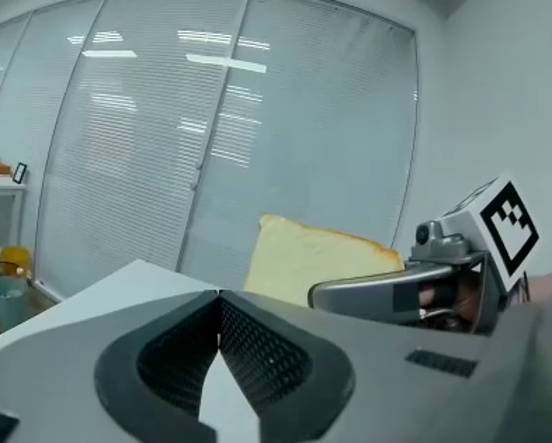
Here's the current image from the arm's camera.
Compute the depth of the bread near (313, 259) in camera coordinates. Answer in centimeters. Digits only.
18.9
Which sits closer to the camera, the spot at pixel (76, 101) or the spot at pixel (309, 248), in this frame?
spot at pixel (309, 248)
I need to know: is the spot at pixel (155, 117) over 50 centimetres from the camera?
Yes.
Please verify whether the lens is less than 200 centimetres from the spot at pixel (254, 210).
Yes.
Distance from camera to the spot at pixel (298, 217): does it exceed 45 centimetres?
Yes.
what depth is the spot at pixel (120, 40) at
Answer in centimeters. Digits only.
76.1
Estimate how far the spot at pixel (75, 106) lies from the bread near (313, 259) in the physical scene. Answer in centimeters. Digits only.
154.7
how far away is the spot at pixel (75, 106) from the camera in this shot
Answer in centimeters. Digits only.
78.8
